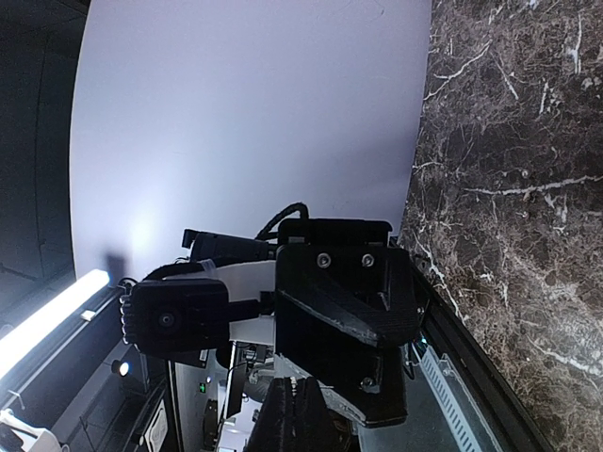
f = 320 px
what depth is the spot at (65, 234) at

2.7 metres

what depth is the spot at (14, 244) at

2.1 metres

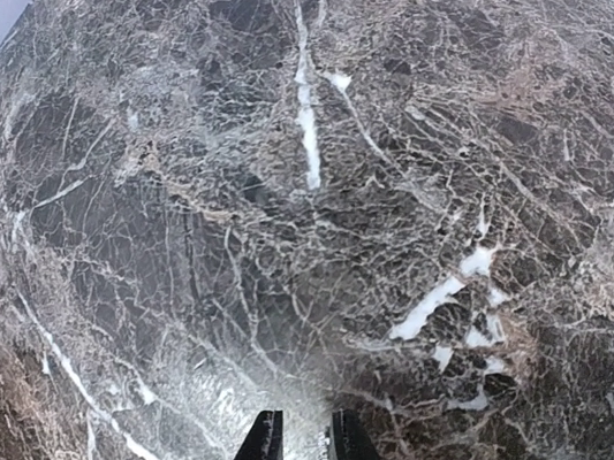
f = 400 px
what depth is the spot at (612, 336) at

0.1 metres

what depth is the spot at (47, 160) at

0.2 metres

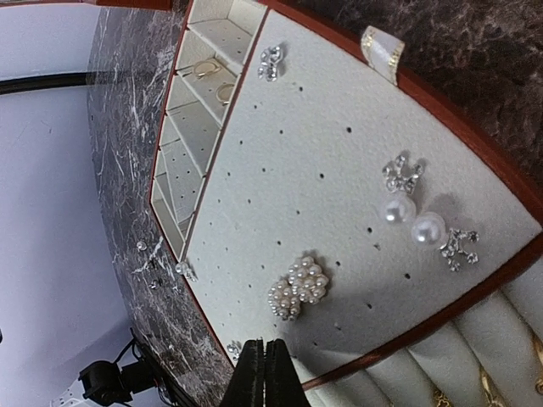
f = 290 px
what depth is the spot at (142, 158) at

0.3 metres

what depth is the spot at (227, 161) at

0.1 metres

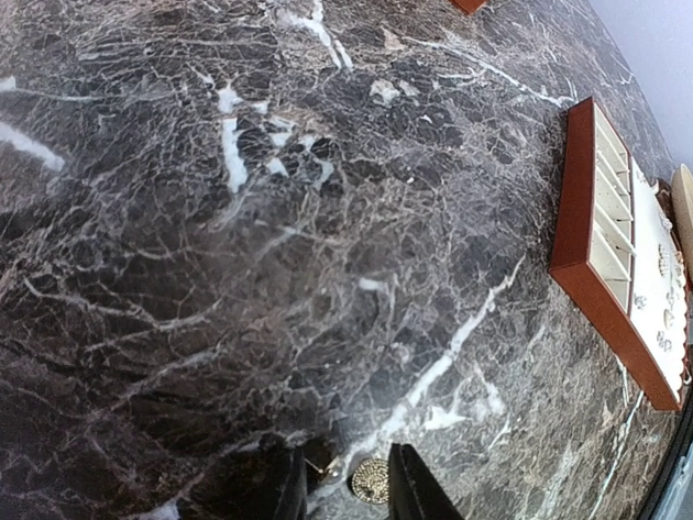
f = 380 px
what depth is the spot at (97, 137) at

0.1 metres

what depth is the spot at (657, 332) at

0.2 metres

